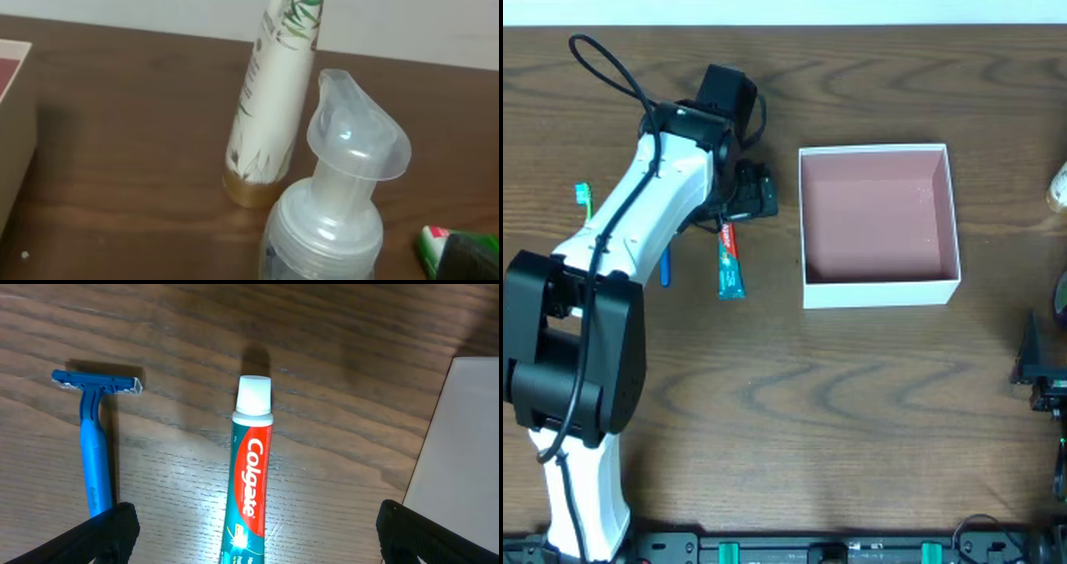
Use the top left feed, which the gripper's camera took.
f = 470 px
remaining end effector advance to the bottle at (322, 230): 6.0 cm
